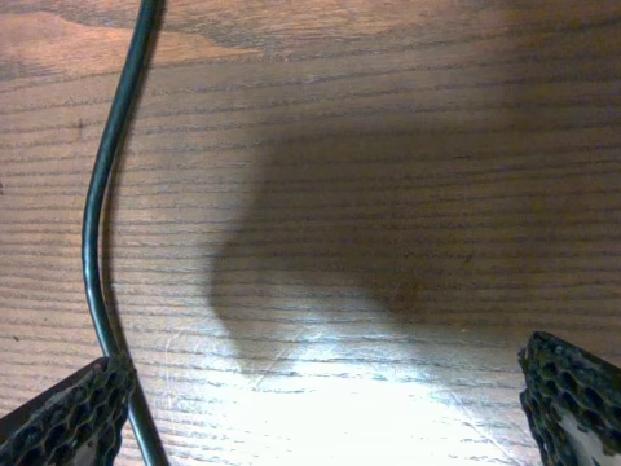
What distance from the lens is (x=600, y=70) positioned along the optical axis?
101mm

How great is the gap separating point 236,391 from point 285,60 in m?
0.099

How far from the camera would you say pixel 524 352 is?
0.106 m

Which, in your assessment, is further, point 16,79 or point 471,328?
point 16,79

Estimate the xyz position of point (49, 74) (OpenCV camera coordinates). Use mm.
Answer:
(-85, -51, 135)

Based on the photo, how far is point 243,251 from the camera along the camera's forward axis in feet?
0.409

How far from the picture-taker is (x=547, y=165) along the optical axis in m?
0.105

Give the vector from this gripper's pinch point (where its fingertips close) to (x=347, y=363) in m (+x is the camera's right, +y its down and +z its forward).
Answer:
(0.011, 0.003, 0.025)

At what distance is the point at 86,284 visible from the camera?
0.432 feet

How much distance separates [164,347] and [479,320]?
0.309 feet

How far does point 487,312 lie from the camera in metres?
0.111

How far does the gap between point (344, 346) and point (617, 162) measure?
3.31 inches

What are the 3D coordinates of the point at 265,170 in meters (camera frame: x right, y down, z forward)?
(-0.013, -0.018, 0.121)

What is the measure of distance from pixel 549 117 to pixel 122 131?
12.1 centimetres

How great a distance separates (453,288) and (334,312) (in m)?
0.033

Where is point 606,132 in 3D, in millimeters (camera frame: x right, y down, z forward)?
(73, -25, 102)

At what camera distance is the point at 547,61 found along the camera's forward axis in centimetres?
10.4

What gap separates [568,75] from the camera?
0.103 meters

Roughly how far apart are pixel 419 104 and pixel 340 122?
2.1 centimetres

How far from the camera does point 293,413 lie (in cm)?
12.5

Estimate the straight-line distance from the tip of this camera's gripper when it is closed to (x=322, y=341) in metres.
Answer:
0.027

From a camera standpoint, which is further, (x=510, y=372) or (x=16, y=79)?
(x=16, y=79)

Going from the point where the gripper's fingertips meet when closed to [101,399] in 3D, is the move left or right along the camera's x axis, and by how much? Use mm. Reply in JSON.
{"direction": "left", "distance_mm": 44}

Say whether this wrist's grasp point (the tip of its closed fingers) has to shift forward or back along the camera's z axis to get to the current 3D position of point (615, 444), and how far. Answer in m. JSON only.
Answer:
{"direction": "back", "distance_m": 0.033}

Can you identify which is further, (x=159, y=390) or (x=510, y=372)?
(x=159, y=390)
